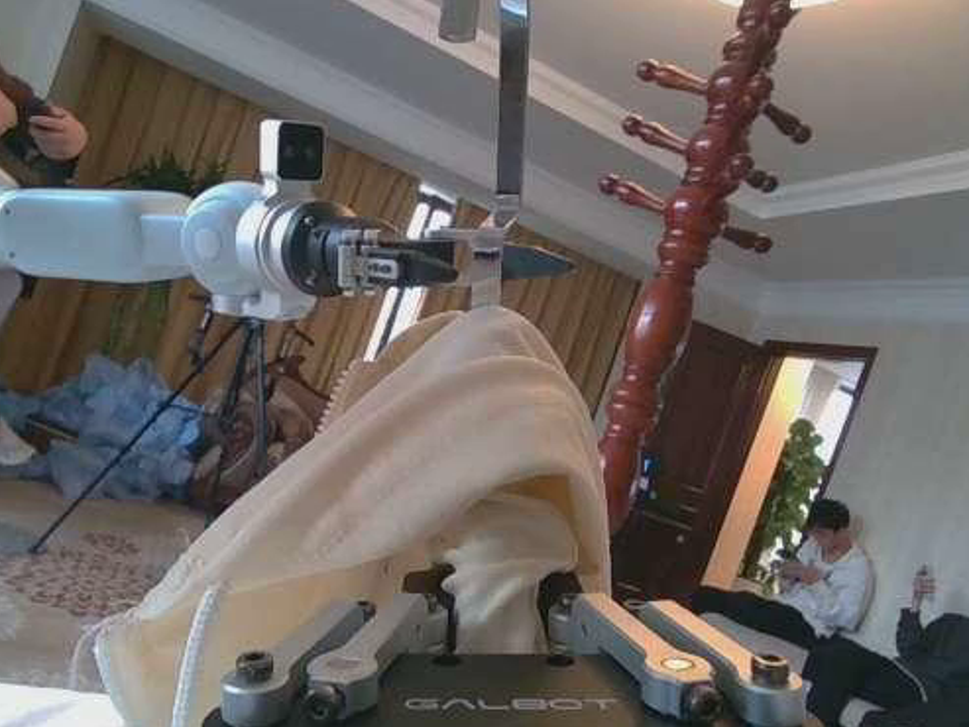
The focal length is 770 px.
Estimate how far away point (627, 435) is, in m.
1.05
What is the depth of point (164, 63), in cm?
439.5
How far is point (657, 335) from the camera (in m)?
1.05
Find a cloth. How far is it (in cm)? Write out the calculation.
Location: (834, 602)
Endpoints: (812, 626), (845, 553)
Size in the image = √((845 - 812)² + (626 - 553)²) = 80 px
Actual size ≈ 42.1 cm
Depth = focal length · actual size / size in the image = 770 · 42.1 / 80 = 405.2 cm
